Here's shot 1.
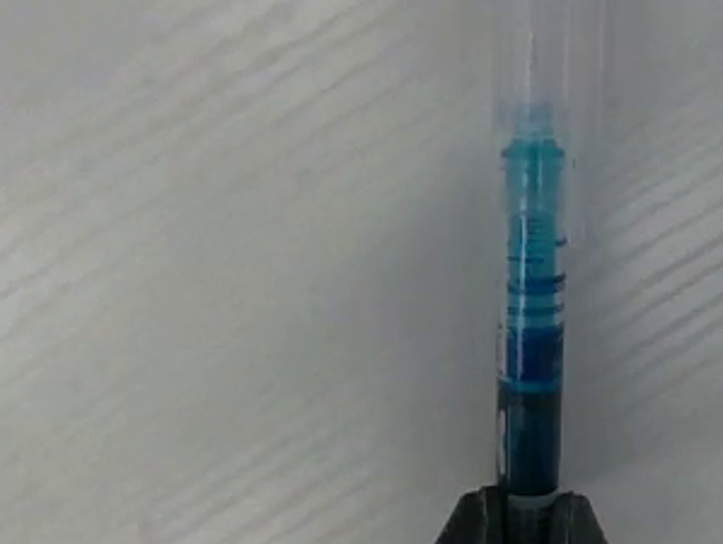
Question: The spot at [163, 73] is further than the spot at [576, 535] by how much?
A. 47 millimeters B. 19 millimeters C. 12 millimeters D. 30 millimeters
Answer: D

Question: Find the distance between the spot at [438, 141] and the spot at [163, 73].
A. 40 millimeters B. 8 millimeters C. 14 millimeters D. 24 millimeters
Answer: A

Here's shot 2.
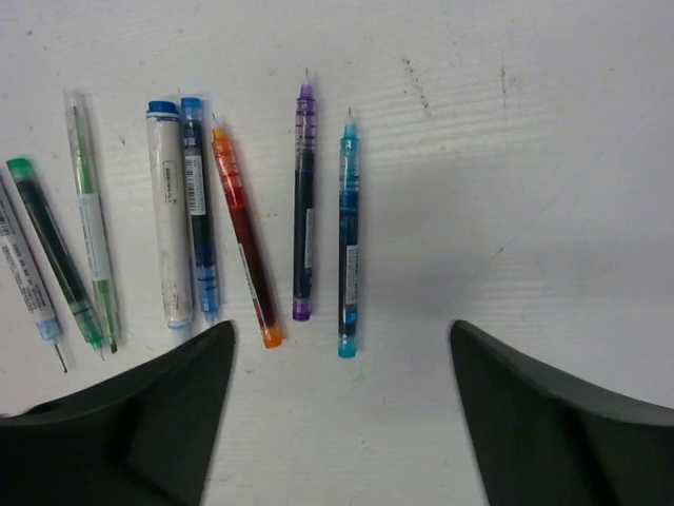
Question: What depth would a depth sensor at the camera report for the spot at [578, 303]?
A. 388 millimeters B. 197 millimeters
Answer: B

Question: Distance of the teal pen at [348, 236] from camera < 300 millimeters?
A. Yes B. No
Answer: A

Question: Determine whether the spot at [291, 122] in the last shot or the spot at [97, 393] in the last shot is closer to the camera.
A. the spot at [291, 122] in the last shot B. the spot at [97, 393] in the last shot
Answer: B

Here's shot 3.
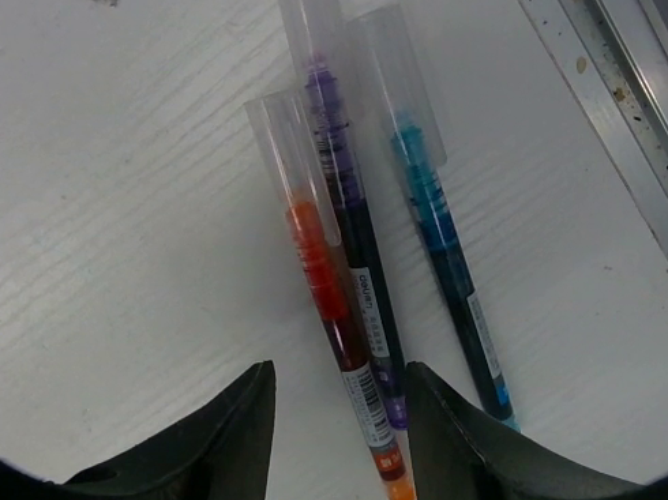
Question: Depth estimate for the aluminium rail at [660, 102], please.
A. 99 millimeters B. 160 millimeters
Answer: B

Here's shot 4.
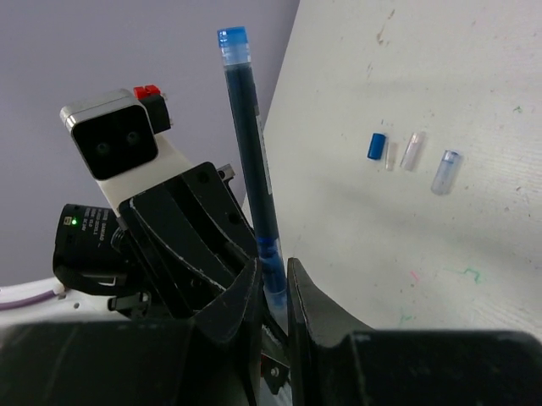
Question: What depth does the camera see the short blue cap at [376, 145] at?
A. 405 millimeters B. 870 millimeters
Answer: A

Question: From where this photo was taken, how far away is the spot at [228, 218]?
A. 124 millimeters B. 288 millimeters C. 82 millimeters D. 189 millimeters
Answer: D

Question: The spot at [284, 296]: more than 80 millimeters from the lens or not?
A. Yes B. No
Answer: A

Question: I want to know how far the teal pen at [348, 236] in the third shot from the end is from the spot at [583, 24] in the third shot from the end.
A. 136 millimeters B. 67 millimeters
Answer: A

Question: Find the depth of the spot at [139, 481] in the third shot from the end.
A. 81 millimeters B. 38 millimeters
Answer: A

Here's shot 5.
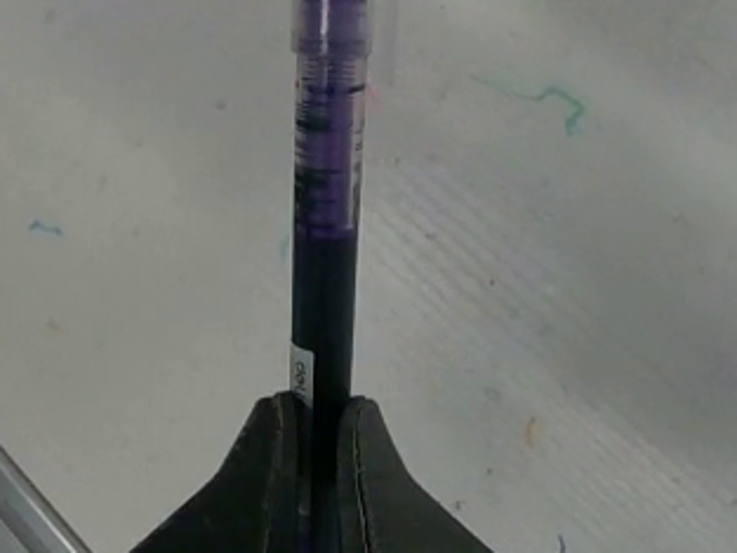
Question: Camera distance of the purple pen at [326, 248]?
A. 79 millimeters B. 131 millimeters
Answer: B

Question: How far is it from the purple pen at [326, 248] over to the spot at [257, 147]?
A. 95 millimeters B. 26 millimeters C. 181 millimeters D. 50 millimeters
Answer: C

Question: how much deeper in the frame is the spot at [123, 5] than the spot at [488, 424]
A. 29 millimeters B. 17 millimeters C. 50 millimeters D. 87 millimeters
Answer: C

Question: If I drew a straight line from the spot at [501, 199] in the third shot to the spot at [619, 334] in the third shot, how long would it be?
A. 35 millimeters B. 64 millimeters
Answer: B

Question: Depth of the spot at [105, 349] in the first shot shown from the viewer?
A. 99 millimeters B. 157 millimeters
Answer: B

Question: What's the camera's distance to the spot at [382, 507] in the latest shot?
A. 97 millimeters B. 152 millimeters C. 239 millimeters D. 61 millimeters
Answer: A

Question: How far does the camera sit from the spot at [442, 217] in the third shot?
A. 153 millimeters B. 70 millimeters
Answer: A

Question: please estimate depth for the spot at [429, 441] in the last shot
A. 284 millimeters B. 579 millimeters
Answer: A

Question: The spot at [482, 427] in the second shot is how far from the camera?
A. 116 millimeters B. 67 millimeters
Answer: A

